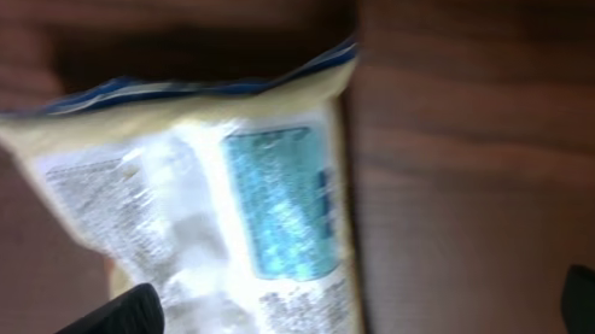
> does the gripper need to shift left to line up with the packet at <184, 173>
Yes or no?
yes
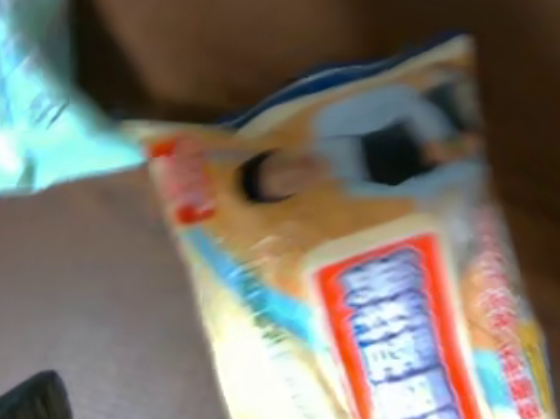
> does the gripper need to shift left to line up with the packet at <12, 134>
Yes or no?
yes
